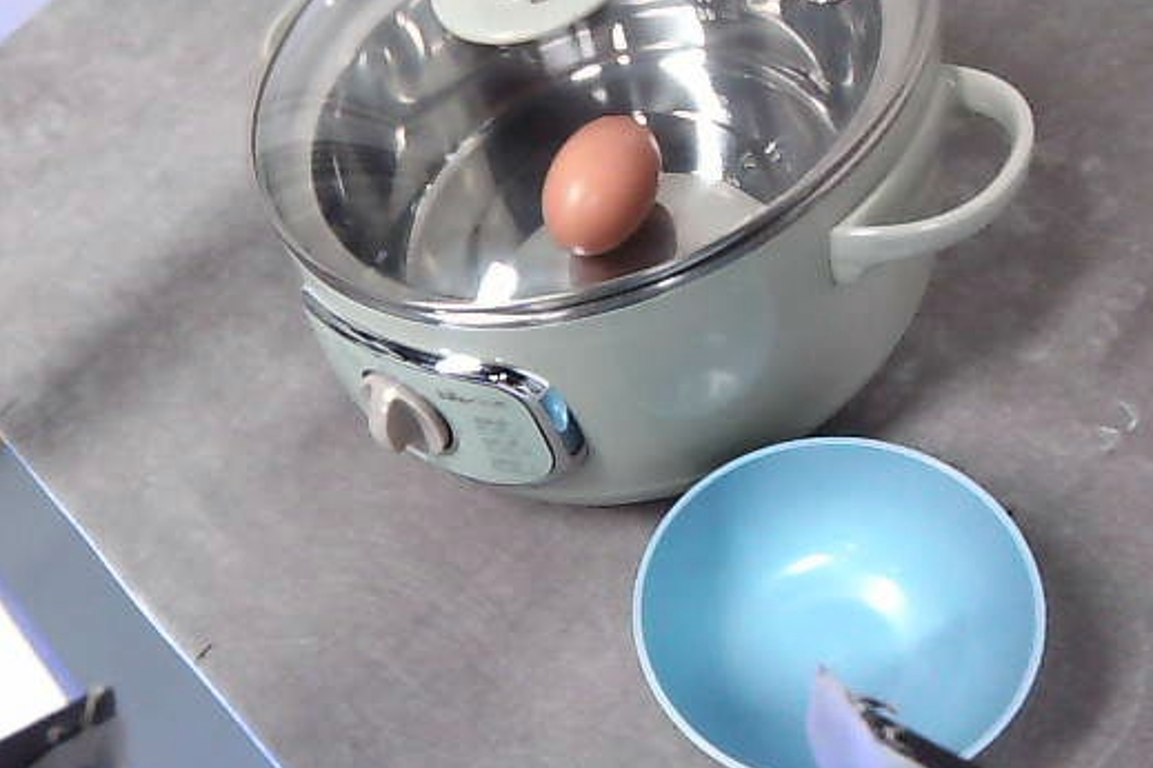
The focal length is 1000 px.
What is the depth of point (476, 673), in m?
0.401
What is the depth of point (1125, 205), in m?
0.403
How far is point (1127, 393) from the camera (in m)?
0.369
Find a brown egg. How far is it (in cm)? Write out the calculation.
Position in the image: (600, 183)
Opposite edges: (552, 234), (651, 135)
Span in pixels = √((651 − 552)² + (234 − 135)²) = 140 px
Physical span ≈ 5.2 cm
Depth = focal length × physical span / span in pixels = 1000 × 5.2 / 140 = 37.1 cm
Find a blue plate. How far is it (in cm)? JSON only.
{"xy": [851, 558], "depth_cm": 35.6}
